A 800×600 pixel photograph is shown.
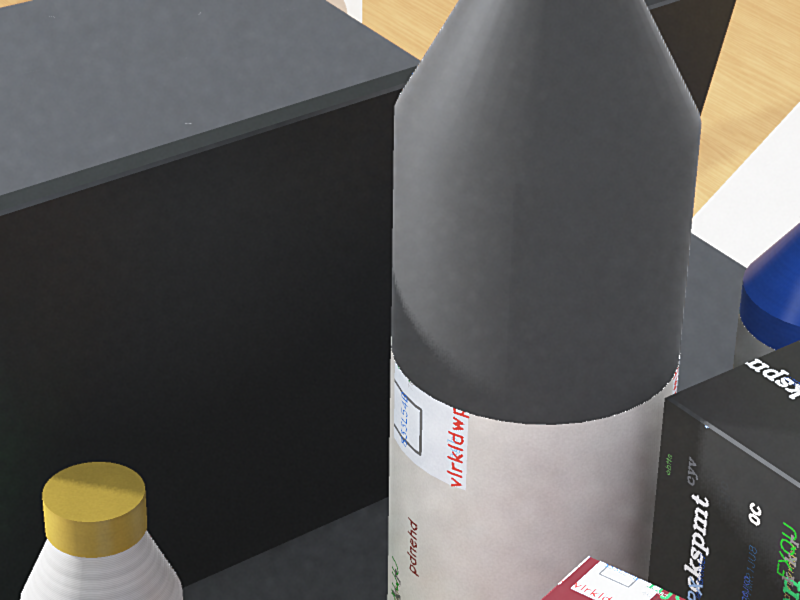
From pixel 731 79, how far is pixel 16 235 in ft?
8.473

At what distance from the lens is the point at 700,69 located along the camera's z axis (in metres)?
0.788

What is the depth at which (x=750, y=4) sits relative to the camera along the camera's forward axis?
11.004 feet

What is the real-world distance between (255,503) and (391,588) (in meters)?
0.113

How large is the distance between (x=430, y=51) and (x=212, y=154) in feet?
0.279

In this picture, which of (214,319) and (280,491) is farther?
(280,491)

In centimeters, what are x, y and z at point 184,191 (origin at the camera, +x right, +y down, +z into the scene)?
(-6.6, -3.3, 65.2)

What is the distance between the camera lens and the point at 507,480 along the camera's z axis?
62.4 cm

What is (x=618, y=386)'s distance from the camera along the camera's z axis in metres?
0.613

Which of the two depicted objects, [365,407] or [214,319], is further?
[365,407]

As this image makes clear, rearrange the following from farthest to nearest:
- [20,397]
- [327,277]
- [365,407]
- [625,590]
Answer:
[365,407] > [327,277] > [20,397] > [625,590]

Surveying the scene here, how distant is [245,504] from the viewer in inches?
30.79

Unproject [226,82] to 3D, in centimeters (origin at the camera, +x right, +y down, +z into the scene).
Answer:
(-9.5, -12.0, 117.3)

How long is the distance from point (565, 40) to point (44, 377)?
205 millimetres

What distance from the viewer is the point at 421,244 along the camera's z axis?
1.980ft

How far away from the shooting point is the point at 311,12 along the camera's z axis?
125.7 centimetres

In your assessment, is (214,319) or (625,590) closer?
(625,590)

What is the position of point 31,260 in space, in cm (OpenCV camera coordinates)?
(-10.9, -1.2, 62.9)

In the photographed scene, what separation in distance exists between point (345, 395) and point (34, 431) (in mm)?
138

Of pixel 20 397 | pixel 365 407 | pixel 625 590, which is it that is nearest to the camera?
pixel 625 590

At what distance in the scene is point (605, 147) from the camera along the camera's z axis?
575 millimetres

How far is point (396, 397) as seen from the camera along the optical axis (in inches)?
25.42

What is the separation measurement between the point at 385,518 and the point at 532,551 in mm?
201
